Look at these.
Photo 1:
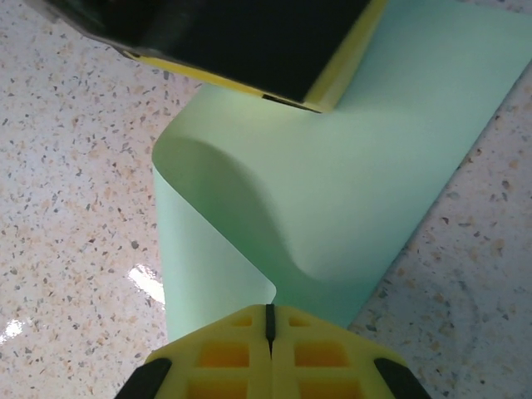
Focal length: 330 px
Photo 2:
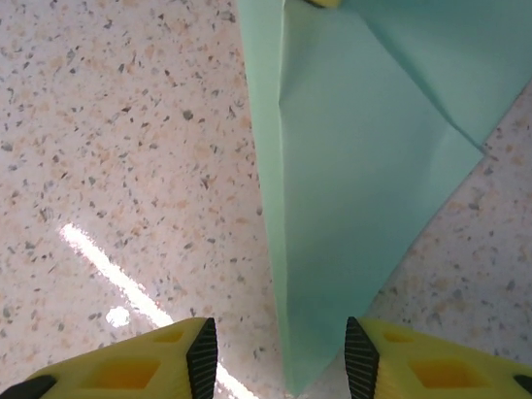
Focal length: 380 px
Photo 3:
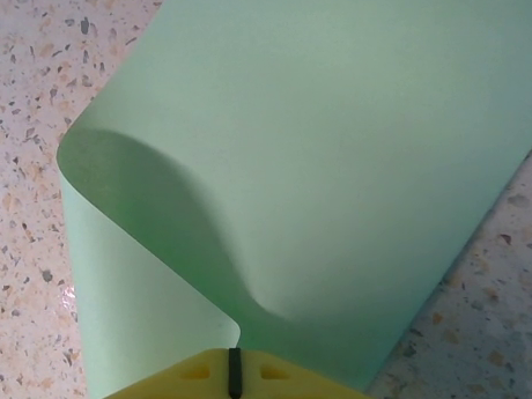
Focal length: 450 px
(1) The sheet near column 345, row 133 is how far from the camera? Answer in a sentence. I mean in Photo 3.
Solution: The camera is separated from the sheet near column 345, row 133 by 109 millimeters.
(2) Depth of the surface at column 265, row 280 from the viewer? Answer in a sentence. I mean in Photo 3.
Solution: From where the picture was taken, the surface at column 265, row 280 is about 113 millimeters away.
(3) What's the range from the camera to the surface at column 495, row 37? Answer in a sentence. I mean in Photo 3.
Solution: The surface at column 495, row 37 is at a depth of 101 millimeters.
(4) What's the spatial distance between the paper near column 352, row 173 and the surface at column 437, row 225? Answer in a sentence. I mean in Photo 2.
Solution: The direct distance between the paper near column 352, row 173 and the surface at column 437, row 225 works out to 31 millimeters.
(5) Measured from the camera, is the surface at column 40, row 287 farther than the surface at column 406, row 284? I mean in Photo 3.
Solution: Yes
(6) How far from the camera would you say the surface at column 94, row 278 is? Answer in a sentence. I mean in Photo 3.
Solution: The range from the camera to the surface at column 94, row 278 is 125 millimeters.
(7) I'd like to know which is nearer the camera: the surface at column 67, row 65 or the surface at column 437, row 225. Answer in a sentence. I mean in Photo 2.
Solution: Between the surface at column 67, row 65 and the surface at column 437, row 225, the one closer to the camera is the surface at column 437, row 225.
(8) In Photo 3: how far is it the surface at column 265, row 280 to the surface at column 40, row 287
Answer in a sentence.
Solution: distance from the surface at column 265, row 280 to the surface at column 40, row 287 is roughly 68 millimeters
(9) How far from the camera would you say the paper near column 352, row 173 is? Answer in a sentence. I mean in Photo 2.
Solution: Along the camera's viewing axis, the paper near column 352, row 173 is 122 millimeters out.
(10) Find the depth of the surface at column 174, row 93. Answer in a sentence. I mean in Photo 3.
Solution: From where the picture was taken, the surface at column 174, row 93 is about 122 millimeters away.
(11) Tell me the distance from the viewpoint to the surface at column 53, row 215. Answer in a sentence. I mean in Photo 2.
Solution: Seen from the camera, the surface at column 53, row 215 lies at a depth of 139 millimeters.
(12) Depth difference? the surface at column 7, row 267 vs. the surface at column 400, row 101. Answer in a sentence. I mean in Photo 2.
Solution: The surface at column 7, row 267 is farther from the camera than the surface at column 400, row 101 by 20 millimeters.
